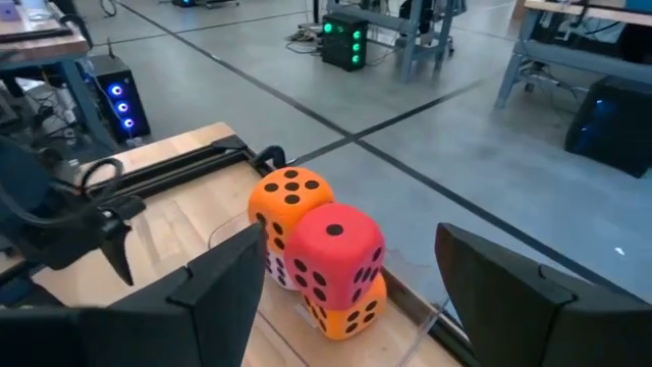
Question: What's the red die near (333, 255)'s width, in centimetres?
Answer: ~10.0 centimetres

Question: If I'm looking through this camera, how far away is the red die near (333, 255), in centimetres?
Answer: ~30.5 centimetres

